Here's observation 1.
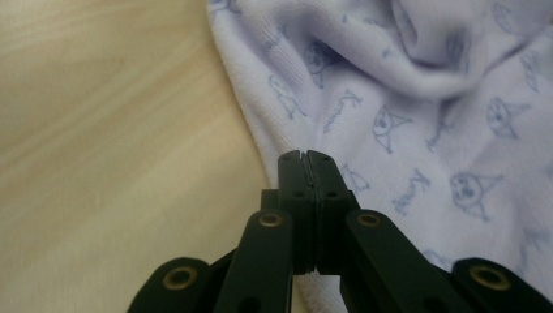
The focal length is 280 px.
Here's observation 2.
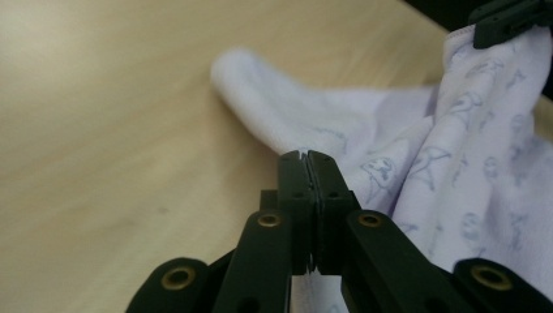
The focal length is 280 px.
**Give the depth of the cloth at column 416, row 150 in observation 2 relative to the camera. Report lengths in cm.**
18.2cm

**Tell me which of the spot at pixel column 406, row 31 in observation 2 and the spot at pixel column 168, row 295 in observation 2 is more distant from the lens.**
The spot at pixel column 406, row 31 in observation 2

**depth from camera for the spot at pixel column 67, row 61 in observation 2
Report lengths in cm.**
17.2cm

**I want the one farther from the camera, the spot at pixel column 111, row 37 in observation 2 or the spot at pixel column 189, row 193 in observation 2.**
The spot at pixel column 111, row 37 in observation 2

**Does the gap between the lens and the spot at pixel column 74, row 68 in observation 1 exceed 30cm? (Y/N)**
N

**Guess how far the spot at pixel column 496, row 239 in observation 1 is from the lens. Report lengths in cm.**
12.2cm

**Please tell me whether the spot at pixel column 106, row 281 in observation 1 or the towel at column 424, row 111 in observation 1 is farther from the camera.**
The towel at column 424, row 111 in observation 1

